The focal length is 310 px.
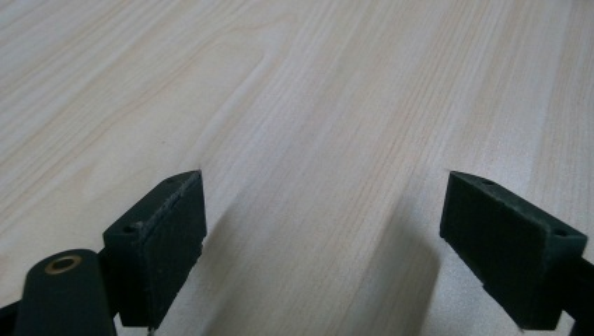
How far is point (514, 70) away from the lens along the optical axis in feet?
0.464

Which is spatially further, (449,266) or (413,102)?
(413,102)

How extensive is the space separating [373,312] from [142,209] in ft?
0.251

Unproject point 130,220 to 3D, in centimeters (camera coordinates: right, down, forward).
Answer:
(-3.6, 1.1, 6.6)

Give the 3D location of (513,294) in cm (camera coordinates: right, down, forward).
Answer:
(5.0, 2.9, 6.9)

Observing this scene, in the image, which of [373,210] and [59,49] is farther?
[59,49]

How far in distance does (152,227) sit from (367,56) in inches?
4.78

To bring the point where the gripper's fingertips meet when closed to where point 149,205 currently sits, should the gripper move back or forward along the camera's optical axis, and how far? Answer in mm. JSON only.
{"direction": "back", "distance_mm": 41}

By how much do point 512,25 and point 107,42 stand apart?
20.3 cm

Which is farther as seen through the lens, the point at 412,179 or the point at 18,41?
the point at 18,41

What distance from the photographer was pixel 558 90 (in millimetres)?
136

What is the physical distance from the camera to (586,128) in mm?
128

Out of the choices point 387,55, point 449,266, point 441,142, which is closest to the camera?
point 449,266

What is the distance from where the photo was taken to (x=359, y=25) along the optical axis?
6.05 inches

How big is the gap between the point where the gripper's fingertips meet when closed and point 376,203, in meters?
0.021

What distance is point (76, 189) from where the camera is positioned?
0.379ft

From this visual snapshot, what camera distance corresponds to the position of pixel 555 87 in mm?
137

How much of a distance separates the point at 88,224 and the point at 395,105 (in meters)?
0.130

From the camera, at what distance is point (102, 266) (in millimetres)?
63

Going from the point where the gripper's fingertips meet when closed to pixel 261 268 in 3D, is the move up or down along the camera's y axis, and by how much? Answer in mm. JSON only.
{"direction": "down", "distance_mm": 27}

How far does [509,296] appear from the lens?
0.071 m

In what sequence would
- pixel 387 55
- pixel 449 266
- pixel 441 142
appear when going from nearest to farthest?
pixel 449 266 < pixel 441 142 < pixel 387 55

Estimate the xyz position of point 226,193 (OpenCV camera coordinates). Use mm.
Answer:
(-27, 10, 115)

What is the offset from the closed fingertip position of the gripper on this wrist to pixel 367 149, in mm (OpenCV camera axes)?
(19, -15, 10)

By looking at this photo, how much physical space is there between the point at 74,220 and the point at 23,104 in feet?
0.212

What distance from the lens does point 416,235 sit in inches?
4.29

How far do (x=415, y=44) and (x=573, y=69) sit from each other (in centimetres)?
7.4
